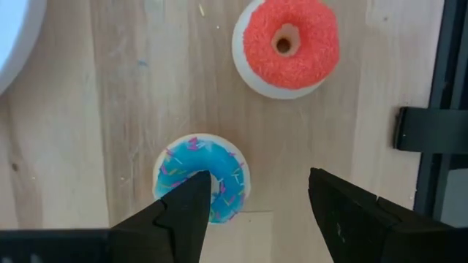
- L/R offset from the jaws to the tiny blue donut at (199, 157): 1.1 inches to the left
- vertical fingertip jog to the tiny blue donut at (199, 157) in wrist frame: 0.2 inches up
- jaw tips to the tiny red donut at (285, 45) forward along the approach axis: 0.8 inches
- gripper aim correction toward the tiny red donut at (285, 45): 0.5 inches to the right / 2.2 inches up
